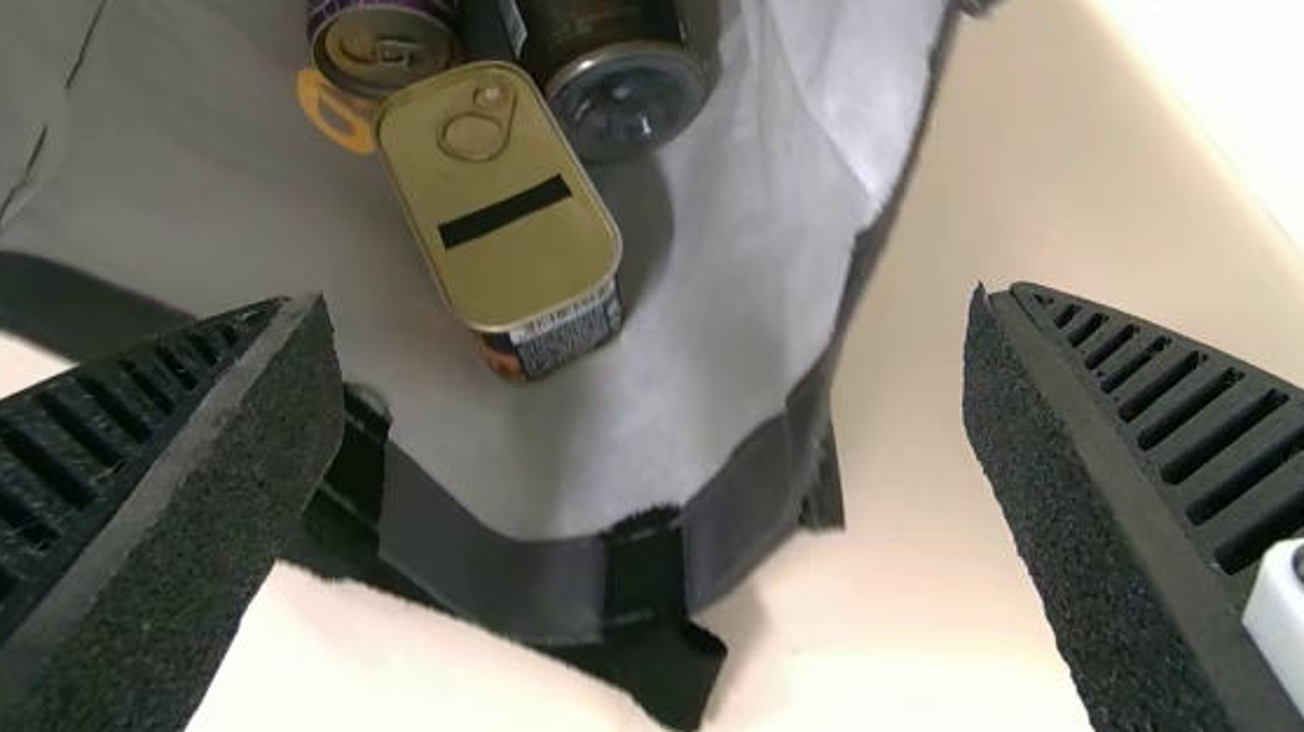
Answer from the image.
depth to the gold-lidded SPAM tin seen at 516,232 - 0.285 m
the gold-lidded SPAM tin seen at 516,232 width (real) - 0.055 m
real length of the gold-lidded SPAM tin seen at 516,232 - 0.105 m
